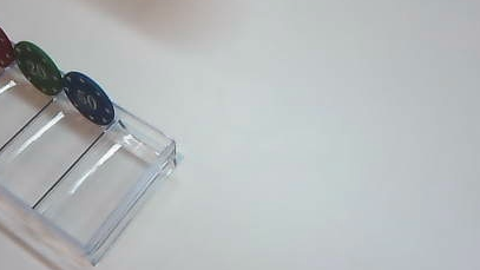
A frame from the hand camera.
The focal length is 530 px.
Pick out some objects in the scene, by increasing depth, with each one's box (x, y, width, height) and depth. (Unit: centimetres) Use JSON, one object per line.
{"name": "blue poker chip", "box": [63, 72, 51, 54], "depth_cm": 30.8}
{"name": "green poker chip", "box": [14, 41, 49, 55], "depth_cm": 31.9}

